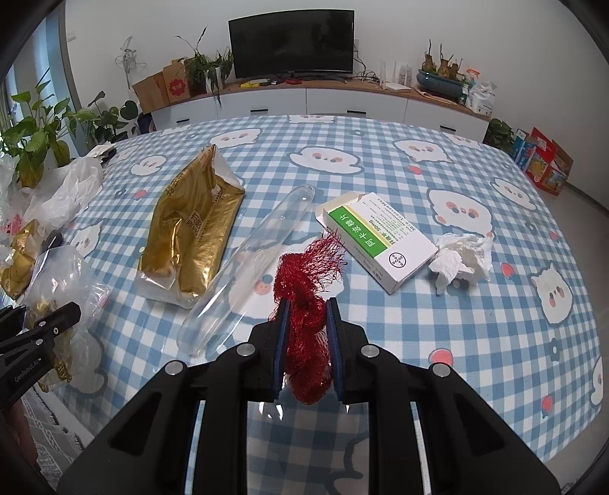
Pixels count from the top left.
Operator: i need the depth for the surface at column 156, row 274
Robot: Approx. 6 inches
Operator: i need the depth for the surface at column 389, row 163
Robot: Approx. 13 inches
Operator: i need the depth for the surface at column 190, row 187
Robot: Approx. 8 inches
